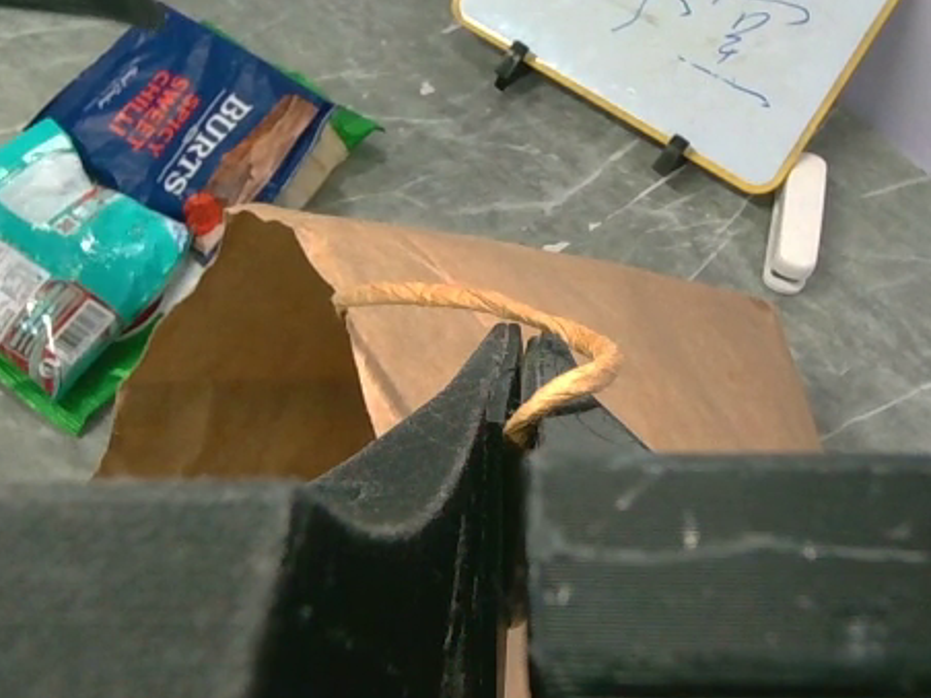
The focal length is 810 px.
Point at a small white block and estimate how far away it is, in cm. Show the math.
Location: (798, 208)
Edges: (785, 293), (808, 155)
Size in pixels = sqrt((808 - 785)**2 + (293 - 155)**2) = 140 px
Real size ~ 10.3 cm
Distance from the camera = focal length * real size / size in pixels = 810 * 10.3 / 140 = 59.6 cm
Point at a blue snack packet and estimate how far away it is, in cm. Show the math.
Location: (180, 116)
Edges: (136, 199), (231, 42)
Size in pixels = sqrt((231 - 136)**2 + (199 - 42)**2) = 184 px
Real size ~ 12.8 cm
Distance from the camera = focal length * real size / size in pixels = 810 * 12.8 / 184 = 56.3 cm
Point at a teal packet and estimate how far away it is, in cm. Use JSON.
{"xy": [38, 260], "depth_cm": 48.8}
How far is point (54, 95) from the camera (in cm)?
61.2
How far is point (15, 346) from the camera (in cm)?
47.2
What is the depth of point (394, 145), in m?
0.61
